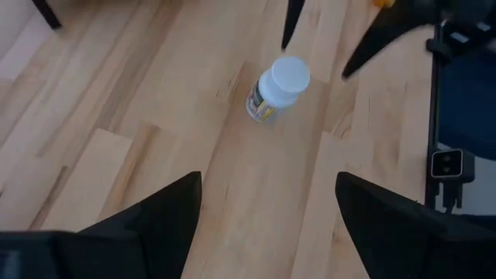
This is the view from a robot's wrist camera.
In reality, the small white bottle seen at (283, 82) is 4.5 centimeters wide.
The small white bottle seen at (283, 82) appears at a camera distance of 25.6 centimeters.
